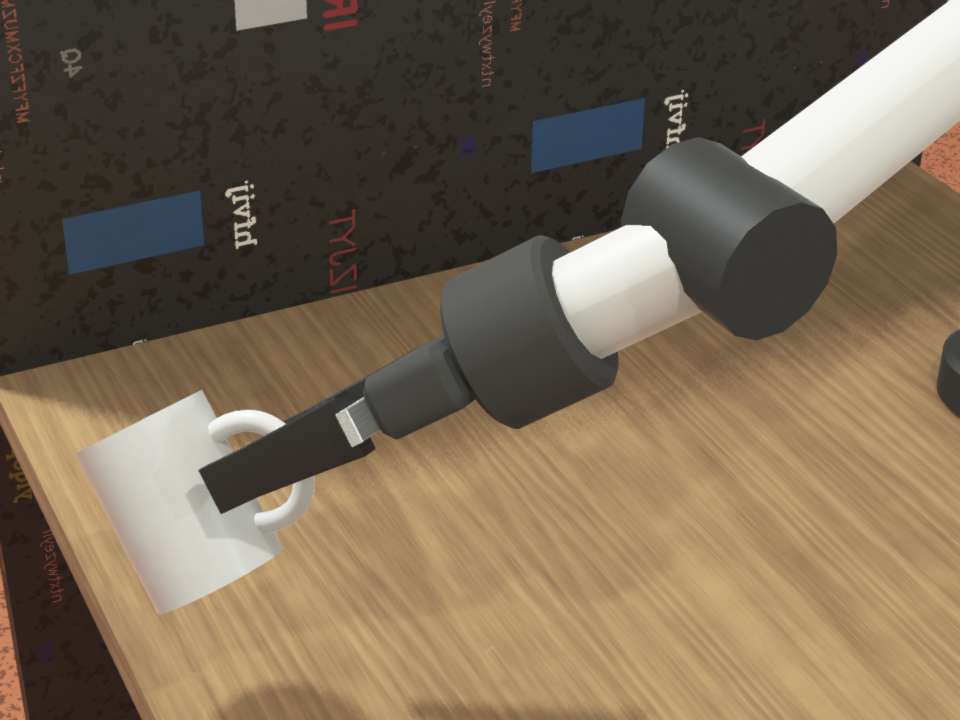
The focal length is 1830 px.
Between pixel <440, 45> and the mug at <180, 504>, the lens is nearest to the mug at <180, 504>.
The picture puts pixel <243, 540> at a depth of 32.6 inches.
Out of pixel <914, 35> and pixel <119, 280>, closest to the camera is pixel <914, 35>.
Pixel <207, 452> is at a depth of 32.6 inches.
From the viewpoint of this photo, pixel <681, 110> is 50.5 inches away.
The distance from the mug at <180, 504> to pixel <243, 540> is 1.3 inches.
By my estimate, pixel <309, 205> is 46.5 inches from the camera.
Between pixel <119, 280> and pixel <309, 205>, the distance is 5.2 inches.
